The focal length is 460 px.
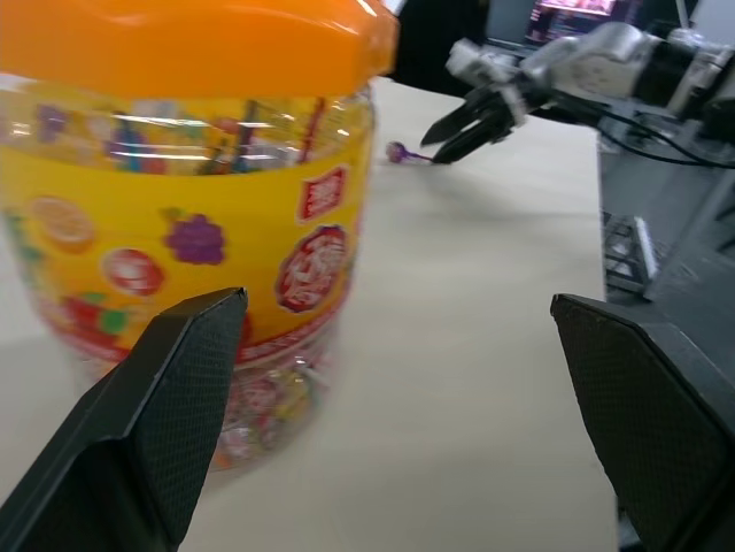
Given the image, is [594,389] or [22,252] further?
[22,252]

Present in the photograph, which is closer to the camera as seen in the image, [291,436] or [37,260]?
[37,260]

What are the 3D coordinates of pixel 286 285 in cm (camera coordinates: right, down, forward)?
(-2.8, 0.3, 15.9)

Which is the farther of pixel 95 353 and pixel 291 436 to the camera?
pixel 291 436

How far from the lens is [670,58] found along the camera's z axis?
39.8 centimetres

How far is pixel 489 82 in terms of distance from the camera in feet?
1.533

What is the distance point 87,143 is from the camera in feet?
0.371

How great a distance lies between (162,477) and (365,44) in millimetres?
120

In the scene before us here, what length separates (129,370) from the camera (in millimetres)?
64

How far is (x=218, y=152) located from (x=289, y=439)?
164 millimetres

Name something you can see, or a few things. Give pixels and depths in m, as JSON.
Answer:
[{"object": "jar", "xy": [173, 230], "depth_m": 0.127}]

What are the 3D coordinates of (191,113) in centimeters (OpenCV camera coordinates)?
(-4.5, -4.2, 11.5)

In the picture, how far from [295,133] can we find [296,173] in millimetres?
12

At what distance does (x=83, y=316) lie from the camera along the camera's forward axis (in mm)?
145

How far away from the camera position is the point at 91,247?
12.8cm

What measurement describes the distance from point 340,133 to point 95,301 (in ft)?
0.303

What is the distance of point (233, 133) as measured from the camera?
121mm

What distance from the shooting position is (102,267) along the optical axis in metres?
0.132
